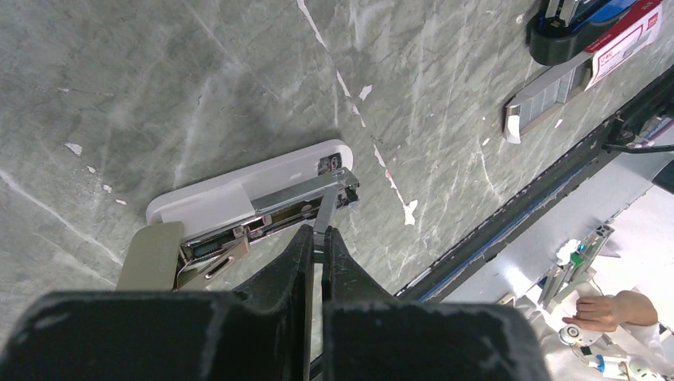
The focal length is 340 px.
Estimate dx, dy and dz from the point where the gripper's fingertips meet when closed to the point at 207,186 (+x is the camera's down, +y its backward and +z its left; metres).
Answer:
(-0.020, -0.006, 0.053)

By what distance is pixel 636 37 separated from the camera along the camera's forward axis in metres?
0.258

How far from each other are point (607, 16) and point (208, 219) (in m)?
0.251

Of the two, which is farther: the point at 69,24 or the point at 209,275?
the point at 209,275

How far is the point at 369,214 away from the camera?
253 mm

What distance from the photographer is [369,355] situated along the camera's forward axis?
0.102 ft

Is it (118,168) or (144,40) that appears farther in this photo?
(118,168)

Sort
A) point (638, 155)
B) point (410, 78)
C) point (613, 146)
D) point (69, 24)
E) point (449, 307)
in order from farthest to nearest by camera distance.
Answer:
point (638, 155) → point (613, 146) → point (410, 78) → point (69, 24) → point (449, 307)

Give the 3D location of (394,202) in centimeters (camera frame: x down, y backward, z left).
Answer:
(0.8, -26.0, -4.4)

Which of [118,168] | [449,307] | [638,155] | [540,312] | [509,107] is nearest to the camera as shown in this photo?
[449,307]

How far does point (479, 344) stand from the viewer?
0.103 ft

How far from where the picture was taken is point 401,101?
0.197m

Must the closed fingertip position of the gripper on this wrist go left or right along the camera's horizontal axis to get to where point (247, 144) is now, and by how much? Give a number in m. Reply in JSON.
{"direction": "left", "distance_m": 0.036}

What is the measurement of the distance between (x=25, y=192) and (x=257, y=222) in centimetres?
8.6

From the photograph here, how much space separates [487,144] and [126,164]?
252mm

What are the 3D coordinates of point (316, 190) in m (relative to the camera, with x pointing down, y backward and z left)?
(-0.001, -0.164, 0.009)

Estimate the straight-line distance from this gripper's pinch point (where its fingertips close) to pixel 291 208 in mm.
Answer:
22

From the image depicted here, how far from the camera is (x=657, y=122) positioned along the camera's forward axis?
429 mm

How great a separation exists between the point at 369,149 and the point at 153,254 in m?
0.129

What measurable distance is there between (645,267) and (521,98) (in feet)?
7.016

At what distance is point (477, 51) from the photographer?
0.204 m

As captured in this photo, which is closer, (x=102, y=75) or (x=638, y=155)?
(x=102, y=75)

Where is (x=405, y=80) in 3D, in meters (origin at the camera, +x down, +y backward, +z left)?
(-0.062, -0.188, -0.038)

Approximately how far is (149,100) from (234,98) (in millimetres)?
32

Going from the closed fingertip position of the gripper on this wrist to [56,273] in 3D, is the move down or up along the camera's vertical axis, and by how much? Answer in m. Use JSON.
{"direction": "down", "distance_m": 0.019}

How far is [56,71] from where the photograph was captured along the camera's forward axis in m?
0.108

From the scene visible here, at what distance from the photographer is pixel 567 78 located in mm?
255
